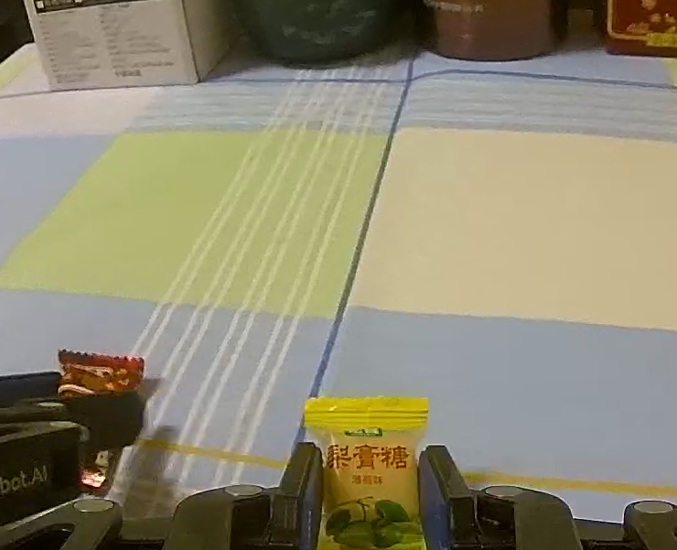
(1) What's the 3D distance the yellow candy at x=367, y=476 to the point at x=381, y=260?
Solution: around 16.2 centimetres
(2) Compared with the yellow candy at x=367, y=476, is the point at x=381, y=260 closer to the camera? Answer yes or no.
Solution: no
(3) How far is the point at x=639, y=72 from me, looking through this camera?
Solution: around 40.4 centimetres
